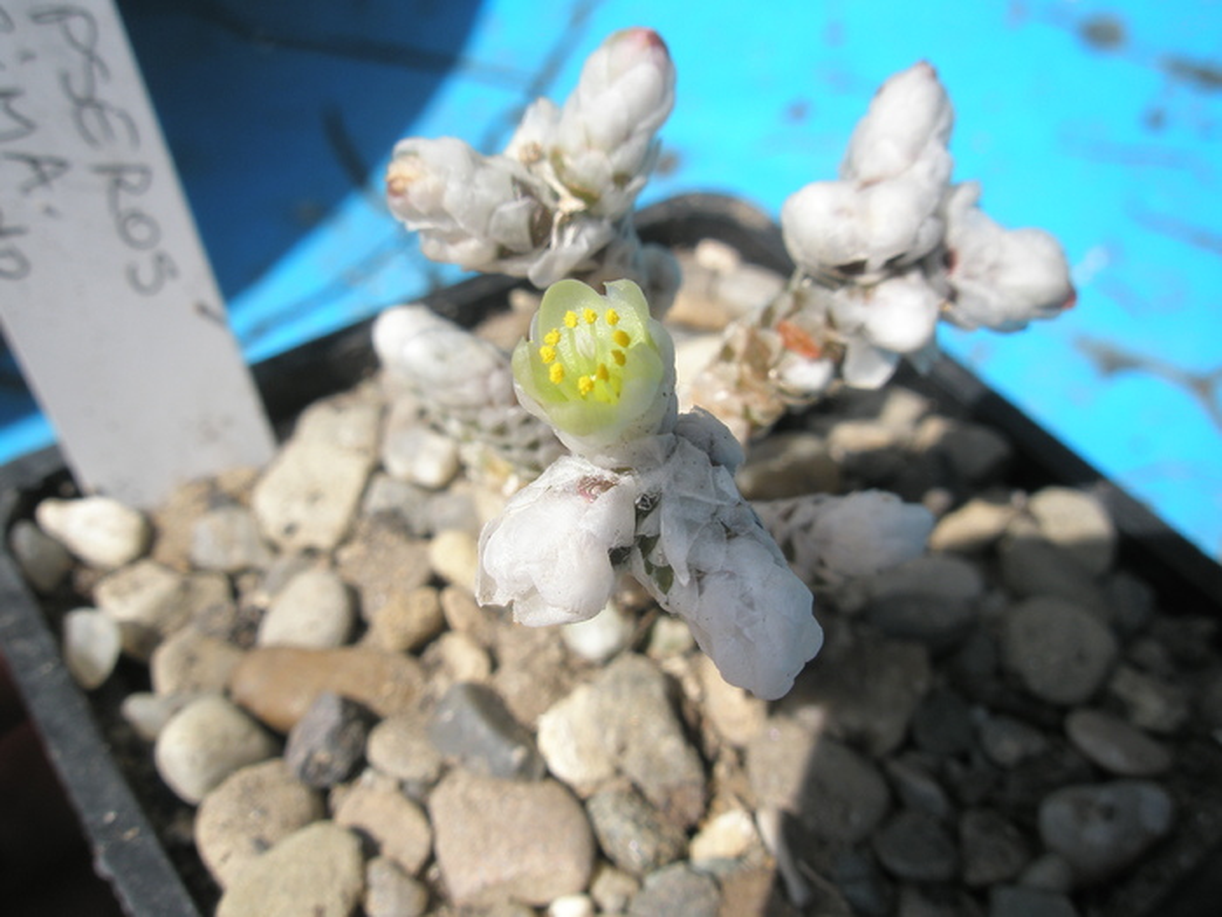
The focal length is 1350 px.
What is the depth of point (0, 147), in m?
0.087
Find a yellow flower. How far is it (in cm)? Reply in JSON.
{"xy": [596, 362], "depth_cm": 5.9}
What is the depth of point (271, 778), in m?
0.088
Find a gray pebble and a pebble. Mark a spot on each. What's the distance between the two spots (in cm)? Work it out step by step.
Gray pebble: at (510, 839), depth ≈ 8.3 cm
Pebble: at (318, 675), depth ≈ 9.2 cm
Difference across the image ≈ 1.6 cm
Depth difference = 9.2 - 8.3 = 0.9 cm
Straight-line distance = √(difference across the image² + depth difference²) = √(1.6² + 0.9²) = 1.8 cm
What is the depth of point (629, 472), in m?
0.062
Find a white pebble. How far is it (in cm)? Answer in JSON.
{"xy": [208, 746], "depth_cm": 8.7}
